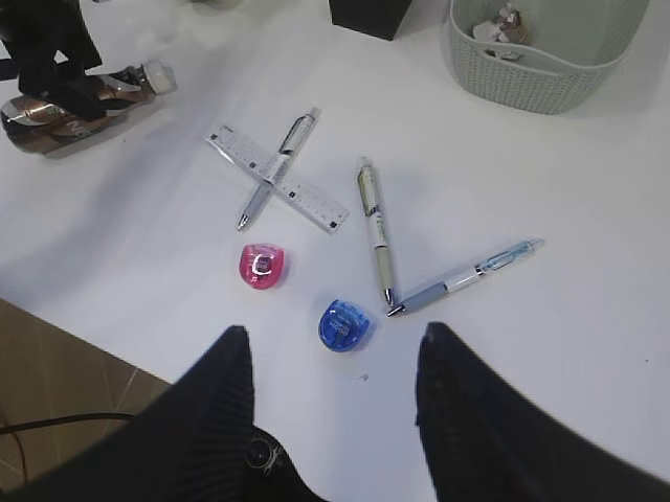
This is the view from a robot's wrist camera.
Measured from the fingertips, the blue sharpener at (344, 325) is 31.5 centimetres away.
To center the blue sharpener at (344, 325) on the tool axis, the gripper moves 1.5 centimetres right and 17.8 centimetres down.
